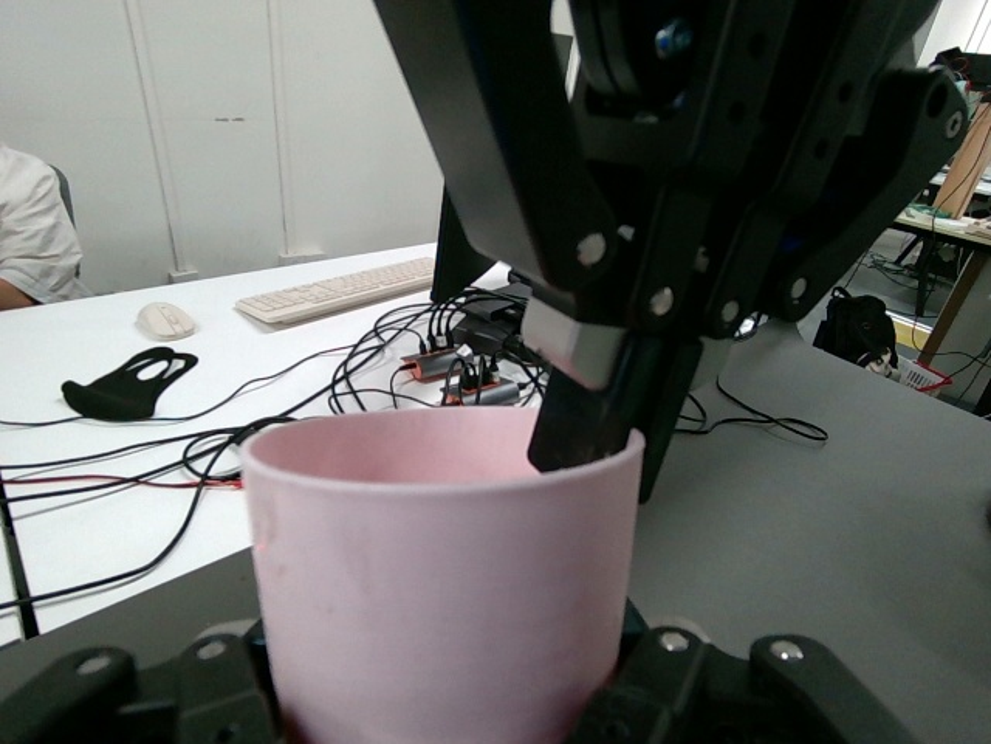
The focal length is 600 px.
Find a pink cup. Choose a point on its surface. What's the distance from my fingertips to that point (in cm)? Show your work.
Where the fingertips would meet: pixel (462, 605), depth ≈ 16.4 cm
Pink cup: pixel (442, 580), depth ≈ 8.1 cm
Ahead = object depth - fingertip depth = 8.1 - 16.4 = -8.3 cm
Right of the fingertips ≈ 0.2 cm
Down from the fingertips ≈ -3.5 cm
Straight-line distance = √(ahead² + right² + down²) = √((-8.3)² + 0.2² + (-3.5)²) = 9.0 cm
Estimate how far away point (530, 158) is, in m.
0.10
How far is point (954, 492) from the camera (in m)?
0.77
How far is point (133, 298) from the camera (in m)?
1.04
